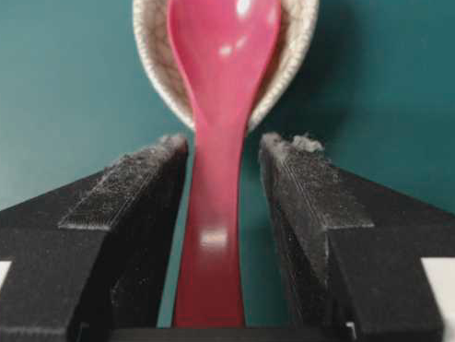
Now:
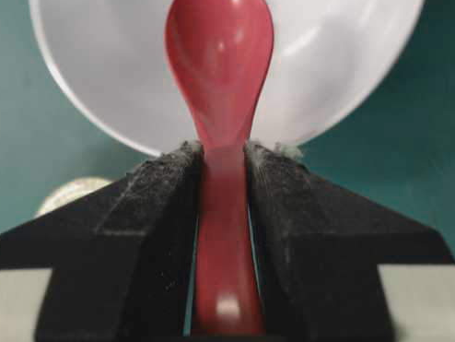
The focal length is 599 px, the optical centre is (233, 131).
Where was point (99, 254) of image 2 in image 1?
on the gripper
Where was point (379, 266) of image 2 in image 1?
on the gripper
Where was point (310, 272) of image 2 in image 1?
on the gripper
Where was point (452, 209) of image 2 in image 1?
out of view
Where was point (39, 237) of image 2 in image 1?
on the gripper
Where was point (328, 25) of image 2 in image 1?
out of view
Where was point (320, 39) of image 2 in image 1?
out of view
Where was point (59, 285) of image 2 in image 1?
on the gripper
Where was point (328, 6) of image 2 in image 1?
out of view
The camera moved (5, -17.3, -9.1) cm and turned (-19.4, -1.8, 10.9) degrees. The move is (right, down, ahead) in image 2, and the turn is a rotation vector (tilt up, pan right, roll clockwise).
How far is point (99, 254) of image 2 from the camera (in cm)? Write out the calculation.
Match in image 1: it moves with the camera, so can't triangulate
Depth ≈ 8.2 cm
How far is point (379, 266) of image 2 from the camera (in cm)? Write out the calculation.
Match in image 1: it moves with the camera, so can't triangulate
Depth ≈ 8.1 cm
